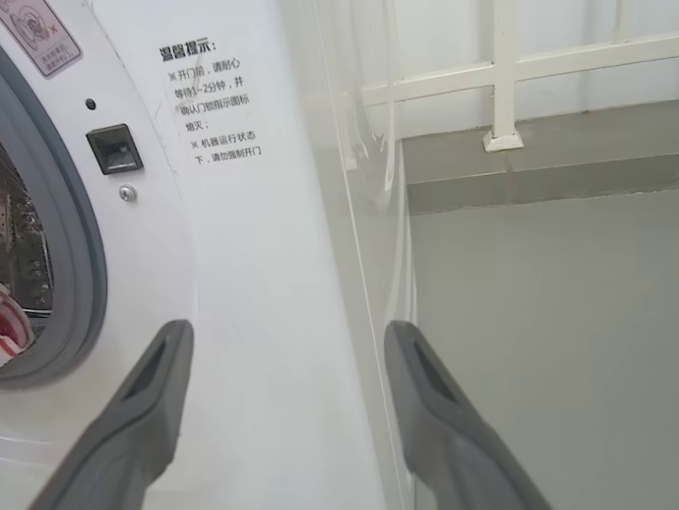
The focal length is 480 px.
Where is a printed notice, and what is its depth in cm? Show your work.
Pixel: (206, 71)
Endpoints: (199, 38), (229, 164)
Apparent span = sqrt((229 - 199)^2 + (164 - 38)^2) = 130 px
Physical span ≈ 4.6 cm
Depth = focal length * physical span / apparent span = 480 * 4.6 / 130 = 17.0 cm
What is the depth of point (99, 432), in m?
0.073
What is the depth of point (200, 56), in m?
0.166
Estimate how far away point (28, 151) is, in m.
0.227
